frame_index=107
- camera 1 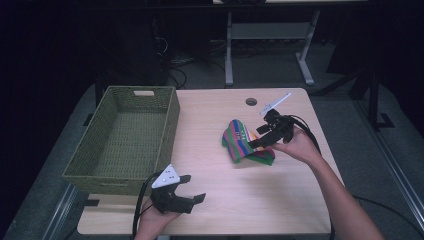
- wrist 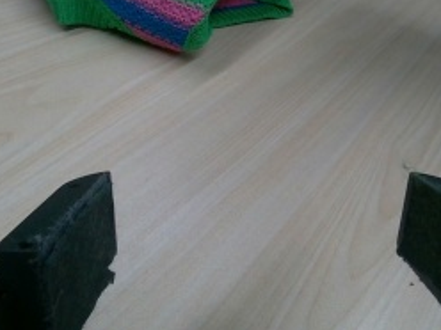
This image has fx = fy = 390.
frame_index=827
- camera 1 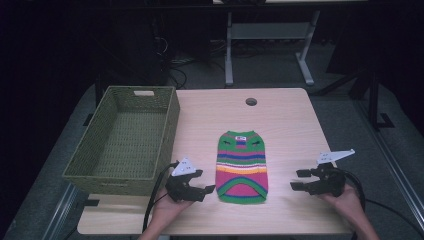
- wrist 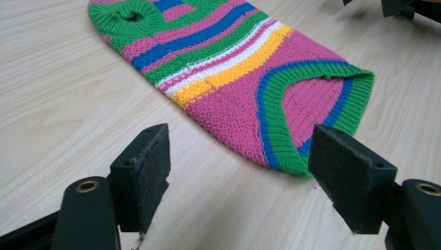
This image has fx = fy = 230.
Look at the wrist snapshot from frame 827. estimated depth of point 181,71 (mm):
181
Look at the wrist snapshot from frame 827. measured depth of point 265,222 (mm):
132
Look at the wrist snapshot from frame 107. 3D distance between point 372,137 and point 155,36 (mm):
150
